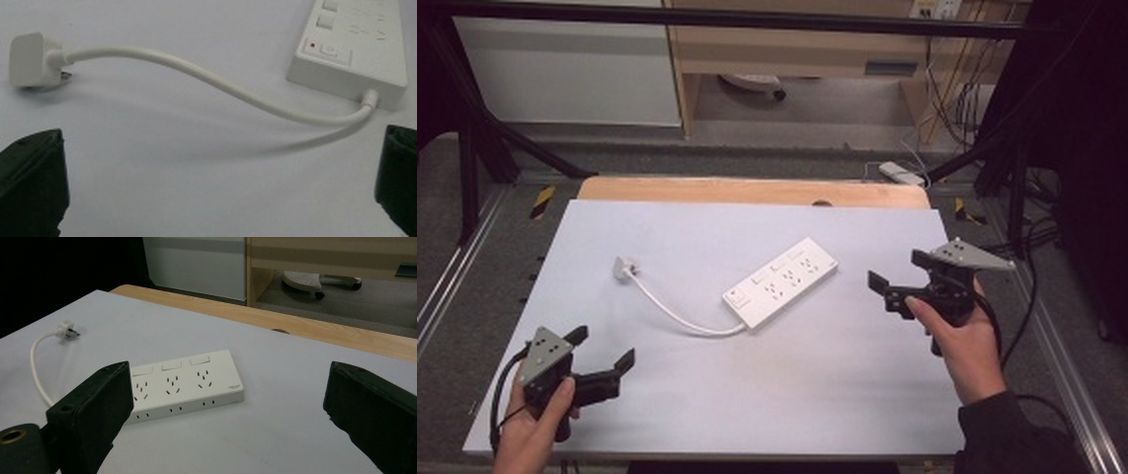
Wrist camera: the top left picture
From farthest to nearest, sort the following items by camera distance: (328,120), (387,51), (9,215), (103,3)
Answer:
(103,3) → (387,51) → (328,120) → (9,215)

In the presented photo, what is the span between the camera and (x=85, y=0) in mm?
368

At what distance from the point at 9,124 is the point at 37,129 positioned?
2.0 centimetres

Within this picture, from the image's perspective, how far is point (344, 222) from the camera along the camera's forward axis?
194 millimetres

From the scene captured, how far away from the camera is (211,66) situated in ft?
0.977

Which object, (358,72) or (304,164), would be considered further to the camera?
(358,72)

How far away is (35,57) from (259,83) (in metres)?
0.169

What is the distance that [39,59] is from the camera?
22.7cm

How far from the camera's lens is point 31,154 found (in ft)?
0.242

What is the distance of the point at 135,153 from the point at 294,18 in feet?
0.857

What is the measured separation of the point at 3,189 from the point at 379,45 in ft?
1.041

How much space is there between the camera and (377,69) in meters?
0.277

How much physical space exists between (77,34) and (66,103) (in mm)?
101

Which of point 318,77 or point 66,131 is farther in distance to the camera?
point 318,77

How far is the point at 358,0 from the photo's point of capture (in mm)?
384

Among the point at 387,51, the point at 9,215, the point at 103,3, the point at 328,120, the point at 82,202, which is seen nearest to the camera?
the point at 9,215

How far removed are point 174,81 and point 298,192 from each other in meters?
0.129

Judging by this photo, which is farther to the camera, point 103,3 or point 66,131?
point 103,3

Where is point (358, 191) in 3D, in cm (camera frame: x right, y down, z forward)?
(8.9, 4.3, 21.2)

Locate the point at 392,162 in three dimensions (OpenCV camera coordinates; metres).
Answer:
(0.044, 0.011, 0.086)

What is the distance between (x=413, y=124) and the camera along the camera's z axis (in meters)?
0.269

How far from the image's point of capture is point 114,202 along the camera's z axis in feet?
0.607

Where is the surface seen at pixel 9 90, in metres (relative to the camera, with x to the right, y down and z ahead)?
(-0.147, -0.021, 0.245)
